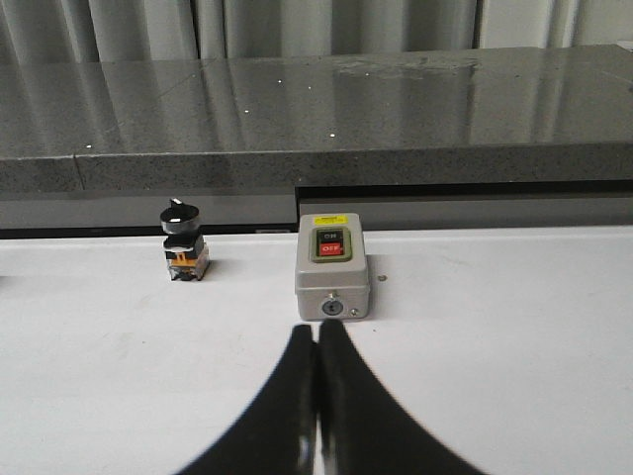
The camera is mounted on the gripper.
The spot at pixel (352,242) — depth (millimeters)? 410 millimeters
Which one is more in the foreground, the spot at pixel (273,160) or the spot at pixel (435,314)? the spot at pixel (435,314)
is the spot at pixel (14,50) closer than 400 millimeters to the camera no
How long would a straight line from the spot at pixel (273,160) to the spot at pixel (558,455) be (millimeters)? 340 millimeters
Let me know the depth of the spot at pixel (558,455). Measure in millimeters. 283 millimeters
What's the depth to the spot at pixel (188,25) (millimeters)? 1000 millimeters
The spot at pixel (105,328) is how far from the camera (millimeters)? 405 millimeters
